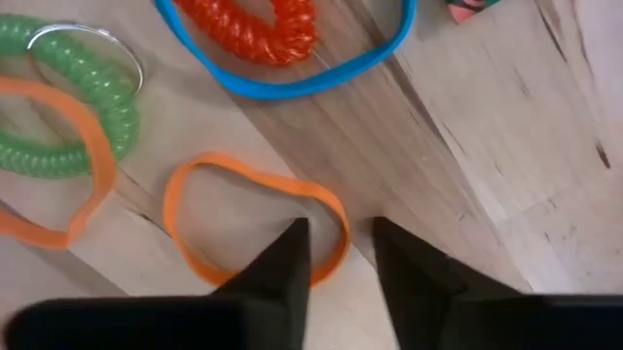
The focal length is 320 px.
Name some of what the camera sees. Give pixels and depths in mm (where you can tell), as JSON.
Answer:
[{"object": "green coil", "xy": [115, 105], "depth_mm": 74}, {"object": "red coil", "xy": [255, 27], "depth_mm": 65}, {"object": "orange rubber band", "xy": [255, 226]}, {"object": "blue band", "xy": [291, 79]}]

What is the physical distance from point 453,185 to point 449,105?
0.023 meters

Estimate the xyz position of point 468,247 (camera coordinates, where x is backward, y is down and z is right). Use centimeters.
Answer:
(-9.8, 2.3, 4.7)

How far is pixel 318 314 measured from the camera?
0.370 ft

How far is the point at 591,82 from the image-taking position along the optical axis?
0.075 meters

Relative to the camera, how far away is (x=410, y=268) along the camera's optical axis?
0.073 meters

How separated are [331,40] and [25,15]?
6.9 centimetres

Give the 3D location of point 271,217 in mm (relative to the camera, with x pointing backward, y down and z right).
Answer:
(-95, 13, -14)

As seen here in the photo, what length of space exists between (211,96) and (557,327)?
7.8 cm

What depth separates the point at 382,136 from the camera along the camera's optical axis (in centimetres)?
8.2

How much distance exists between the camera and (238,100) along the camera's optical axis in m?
0.079

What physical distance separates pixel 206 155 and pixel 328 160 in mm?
33

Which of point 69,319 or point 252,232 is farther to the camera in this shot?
point 252,232

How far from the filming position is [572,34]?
0.232ft

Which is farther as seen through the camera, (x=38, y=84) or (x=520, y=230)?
(x=520, y=230)

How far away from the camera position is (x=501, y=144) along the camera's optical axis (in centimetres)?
8.3

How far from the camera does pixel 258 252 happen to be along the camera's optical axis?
10.1cm
